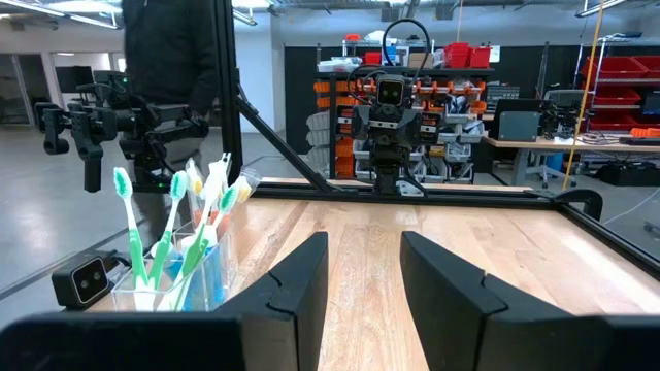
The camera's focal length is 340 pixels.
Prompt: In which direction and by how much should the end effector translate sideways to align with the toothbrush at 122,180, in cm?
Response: Left: 22.5 centimeters.

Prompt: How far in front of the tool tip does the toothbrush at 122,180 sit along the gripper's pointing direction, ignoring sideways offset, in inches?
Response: 8.8 inches.

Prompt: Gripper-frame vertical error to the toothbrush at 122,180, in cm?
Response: Down: 5.7 centimeters.

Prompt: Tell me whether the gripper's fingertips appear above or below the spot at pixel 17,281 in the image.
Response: Above.

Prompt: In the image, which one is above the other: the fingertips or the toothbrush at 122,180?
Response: The toothbrush at 122,180.

